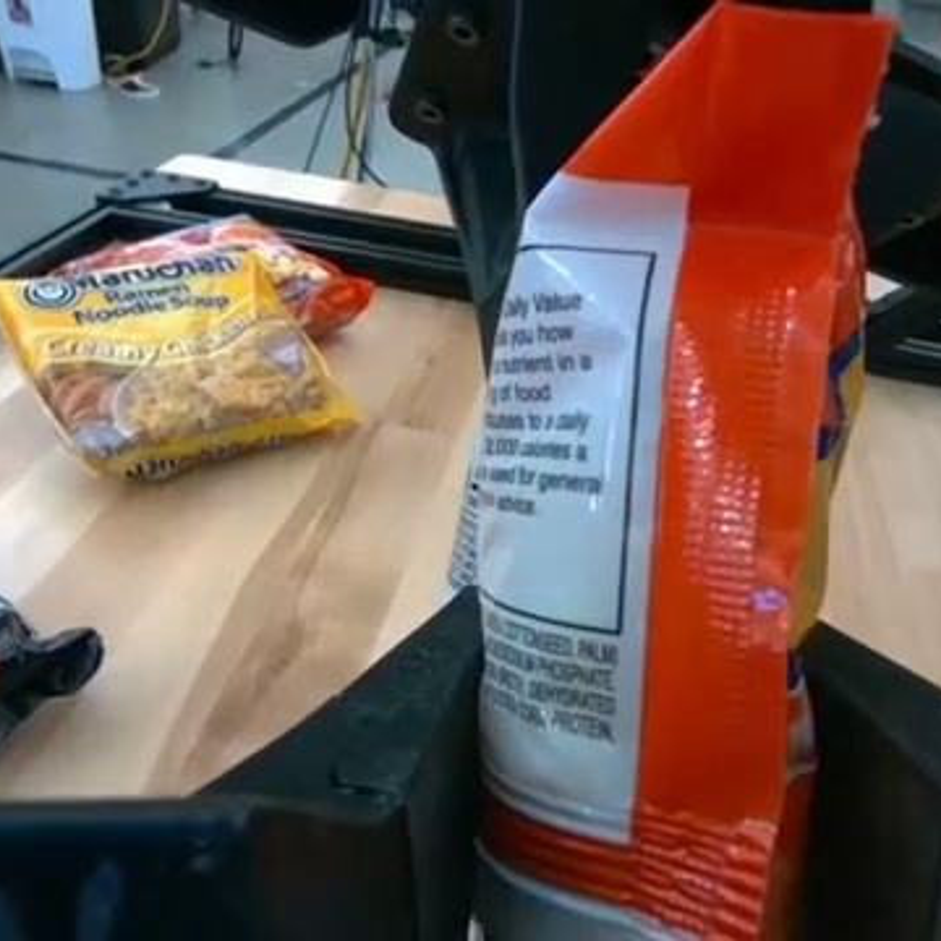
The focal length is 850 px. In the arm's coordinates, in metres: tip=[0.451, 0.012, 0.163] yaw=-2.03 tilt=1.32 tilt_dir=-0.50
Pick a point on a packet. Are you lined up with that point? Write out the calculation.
Packet: pixel (680, 448)
Spot straight below the gripper: (621, 626)
Error right in the picture ~ -0.003 m
Error up in the picture ~ -0.016 m (measured in the arm's xy plane; from this camera angle, the point appears above the landing spot)
Picture right, in the arm's axes = (cos(yaw), sin(yaw)) = (cos(-2.03), sin(-2.03)) = (-0.443, -0.896)
Picture up, in the arm's axes = (-sin(yaw), cos(yaw)) = (0.896, -0.443)
Move = error right * picture right + error up * picture up = -0.003 * (-0.443, -0.896) + (-0.016) * (0.896, -0.443) = (-0.013, 0.010) m
Goal = tip + move = (0.451, 0.012) + (-0.013, 0.010) = (0.438, 0.022) m
Distance to move = sqrt((-0.013)**2 + 0.010**2) = 0.016 m
Lined up (within 0.02 m)? 0.016 < 0.02, so yes
